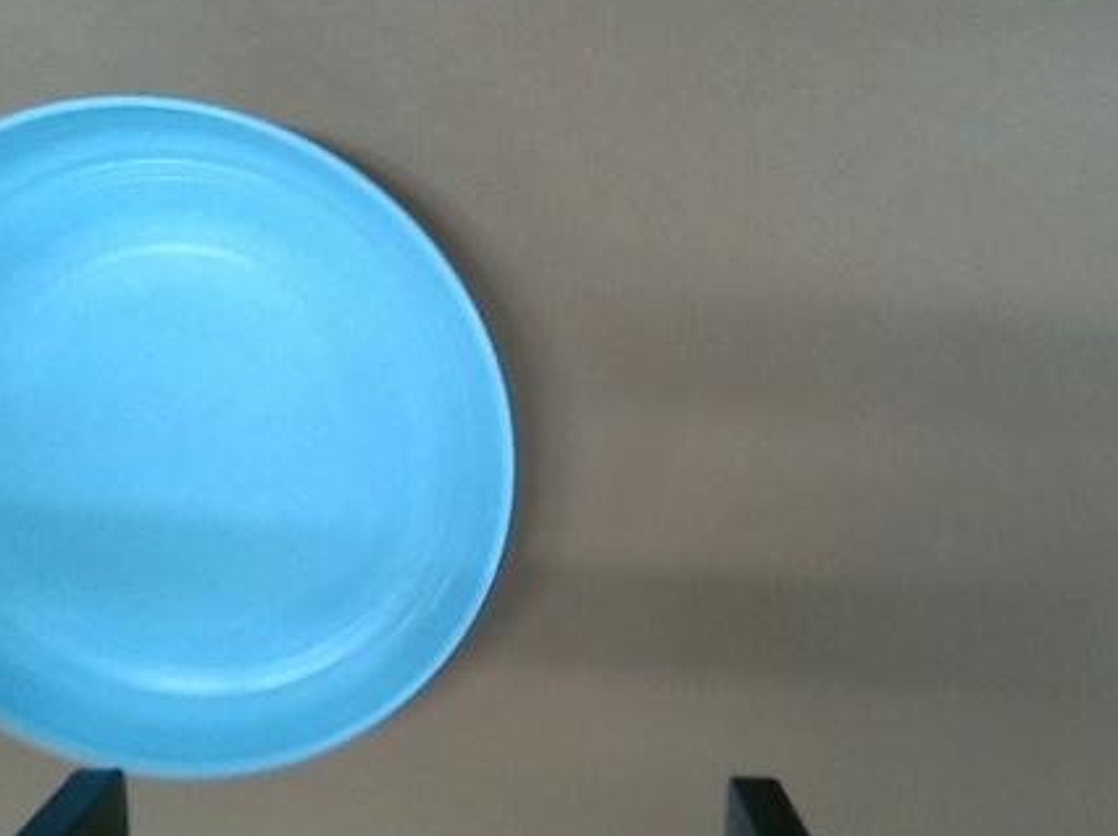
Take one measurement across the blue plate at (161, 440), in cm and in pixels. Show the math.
Actual size ≈ 20.1 cm
Edge pixels: (157, 98), (157, 771)
Size in the image = 771 − 98 = 673 px
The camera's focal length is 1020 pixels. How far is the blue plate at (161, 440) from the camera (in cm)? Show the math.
Depth = focal length × actual size ÷ size in the image = 1020 × 20.1 ÷ 673 = 30.5 cm
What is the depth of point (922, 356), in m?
0.299
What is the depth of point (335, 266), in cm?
28.9
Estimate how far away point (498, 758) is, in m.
0.335
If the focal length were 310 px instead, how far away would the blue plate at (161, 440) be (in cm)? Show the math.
Depth = focal length × actual size ÷ size in the image = 310 × 20.1 ÷ 673 = 9.3 cm
